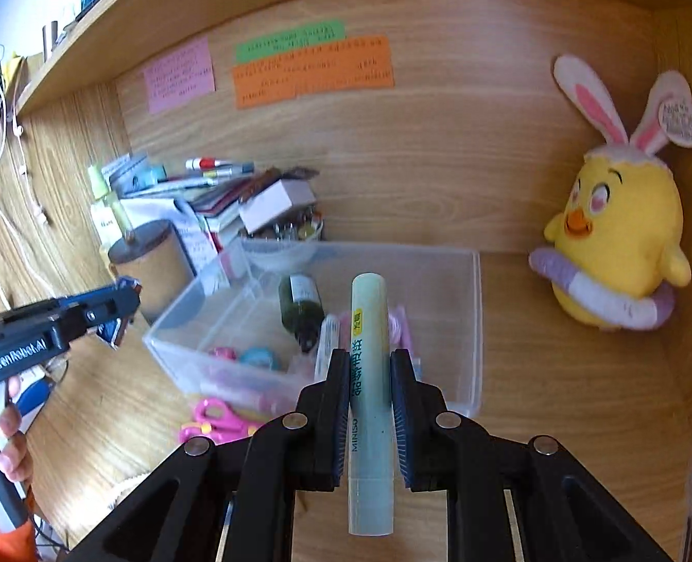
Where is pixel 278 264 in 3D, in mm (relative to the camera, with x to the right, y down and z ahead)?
(-76, -19, 356)

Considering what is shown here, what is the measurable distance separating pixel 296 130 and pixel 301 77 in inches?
2.80

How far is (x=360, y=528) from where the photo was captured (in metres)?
0.080

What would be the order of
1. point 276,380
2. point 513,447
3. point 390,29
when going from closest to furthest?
1. point 513,447
2. point 276,380
3. point 390,29

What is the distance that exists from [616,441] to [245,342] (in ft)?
1.185

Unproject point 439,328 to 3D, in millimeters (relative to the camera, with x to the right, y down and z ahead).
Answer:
(90, 46, 296)

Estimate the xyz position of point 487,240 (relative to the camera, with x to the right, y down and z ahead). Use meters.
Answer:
(0.181, -0.052, 0.377)

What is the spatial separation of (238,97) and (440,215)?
310mm

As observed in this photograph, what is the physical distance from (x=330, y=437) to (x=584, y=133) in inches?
15.15

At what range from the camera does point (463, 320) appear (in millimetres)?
294

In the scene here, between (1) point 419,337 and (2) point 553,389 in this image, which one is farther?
(1) point 419,337

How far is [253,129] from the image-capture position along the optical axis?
381 mm

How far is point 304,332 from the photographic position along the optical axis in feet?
0.907

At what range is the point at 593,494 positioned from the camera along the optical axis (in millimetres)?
38

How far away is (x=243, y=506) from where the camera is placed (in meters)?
0.045

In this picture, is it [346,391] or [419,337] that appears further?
[419,337]

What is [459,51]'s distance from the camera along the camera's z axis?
0.255m

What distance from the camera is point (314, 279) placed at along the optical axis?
1.130 ft

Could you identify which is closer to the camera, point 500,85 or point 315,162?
point 500,85

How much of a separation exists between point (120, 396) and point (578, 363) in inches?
18.57

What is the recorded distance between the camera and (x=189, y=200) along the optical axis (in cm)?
32.6

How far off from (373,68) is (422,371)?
31.9 cm

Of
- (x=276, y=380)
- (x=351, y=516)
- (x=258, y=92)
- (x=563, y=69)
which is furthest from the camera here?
(x=258, y=92)
